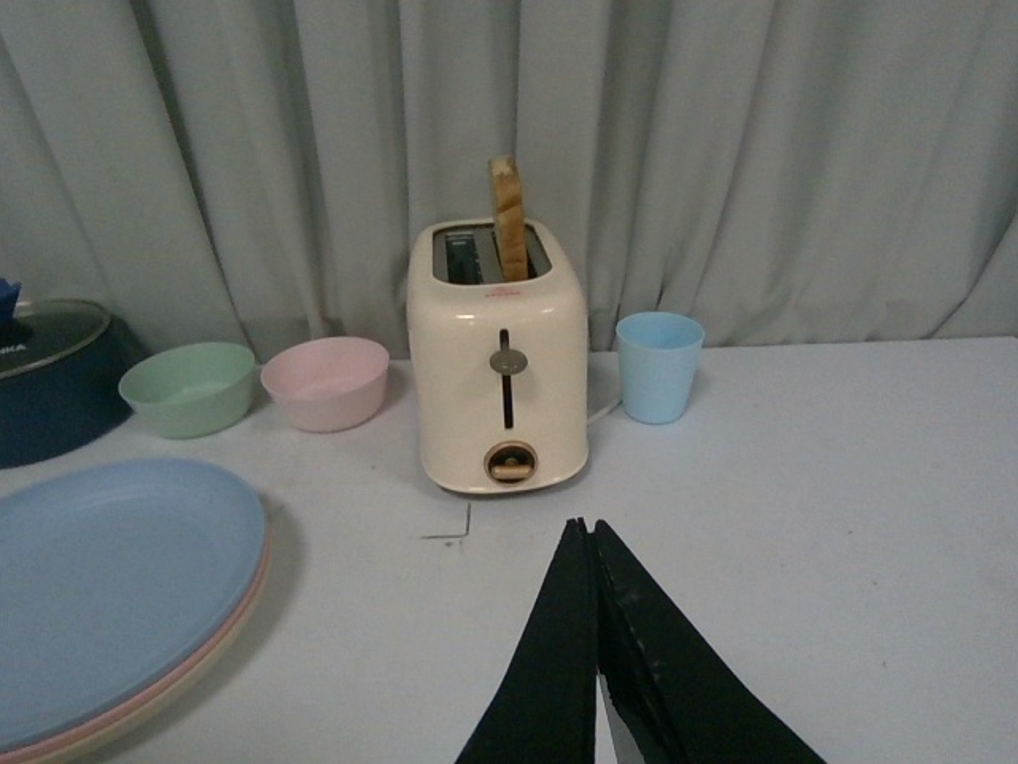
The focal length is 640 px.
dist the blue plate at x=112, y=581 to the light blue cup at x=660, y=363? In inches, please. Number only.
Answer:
17.4
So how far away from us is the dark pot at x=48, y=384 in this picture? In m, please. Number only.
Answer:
0.533
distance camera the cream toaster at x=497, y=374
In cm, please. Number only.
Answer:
42.9
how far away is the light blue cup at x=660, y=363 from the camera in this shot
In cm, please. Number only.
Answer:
54.0
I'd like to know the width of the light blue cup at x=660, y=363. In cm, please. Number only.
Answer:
6.7
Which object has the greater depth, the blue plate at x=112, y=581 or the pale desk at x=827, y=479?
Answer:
pale desk
